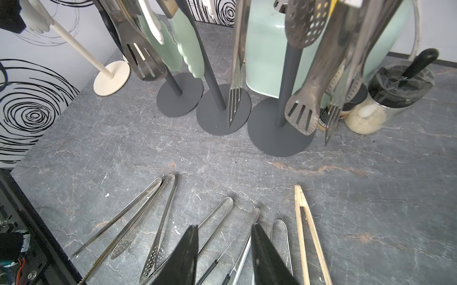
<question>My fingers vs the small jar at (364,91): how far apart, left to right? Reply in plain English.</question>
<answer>The side offset from the fingertips to the small jar at (364,91) works out to 20.3 centimetres to the right.</answer>
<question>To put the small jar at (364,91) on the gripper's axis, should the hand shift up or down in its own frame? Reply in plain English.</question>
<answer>In the tool frame, the vertical direction toward the small jar at (364,91) is up.</answer>
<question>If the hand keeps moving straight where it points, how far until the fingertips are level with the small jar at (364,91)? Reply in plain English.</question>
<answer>For the fingertips to be even with the small jar at (364,91), the arm must advance 17.8 centimetres.</answer>
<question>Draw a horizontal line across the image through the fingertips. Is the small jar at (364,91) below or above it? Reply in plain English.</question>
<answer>The small jar at (364,91) appears above the fingertips in the image.</answer>
